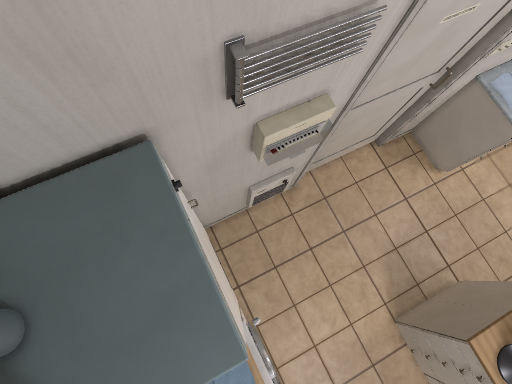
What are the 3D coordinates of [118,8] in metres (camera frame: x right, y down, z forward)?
(-0.224, -0.299, 0.482)

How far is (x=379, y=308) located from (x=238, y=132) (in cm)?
208.0

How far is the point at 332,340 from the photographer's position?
7.693 feet

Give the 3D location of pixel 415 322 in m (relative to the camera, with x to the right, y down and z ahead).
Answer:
(1.158, 0.948, 2.146)

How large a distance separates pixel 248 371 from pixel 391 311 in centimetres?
154.0

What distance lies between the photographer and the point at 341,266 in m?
2.509

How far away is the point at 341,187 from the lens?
2.705 metres

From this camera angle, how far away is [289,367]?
226.9cm

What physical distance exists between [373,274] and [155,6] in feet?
8.315

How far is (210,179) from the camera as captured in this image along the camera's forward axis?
1.457 metres

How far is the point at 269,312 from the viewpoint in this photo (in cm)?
236.6

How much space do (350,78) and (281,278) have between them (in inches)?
68.66

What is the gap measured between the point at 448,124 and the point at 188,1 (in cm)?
262.6

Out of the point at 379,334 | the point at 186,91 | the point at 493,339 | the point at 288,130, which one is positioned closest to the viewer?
the point at 186,91

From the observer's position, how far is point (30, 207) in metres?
0.742

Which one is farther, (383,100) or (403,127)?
(403,127)

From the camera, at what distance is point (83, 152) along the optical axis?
0.785 m

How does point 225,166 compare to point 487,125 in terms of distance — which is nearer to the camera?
point 225,166

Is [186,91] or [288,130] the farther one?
[288,130]

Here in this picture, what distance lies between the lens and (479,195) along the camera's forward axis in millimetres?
2789

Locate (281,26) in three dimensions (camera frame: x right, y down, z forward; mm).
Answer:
(61, -393, 702)

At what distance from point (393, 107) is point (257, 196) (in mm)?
1164

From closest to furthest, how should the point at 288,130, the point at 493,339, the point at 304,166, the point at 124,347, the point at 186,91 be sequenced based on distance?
the point at 124,347, the point at 186,91, the point at 288,130, the point at 493,339, the point at 304,166
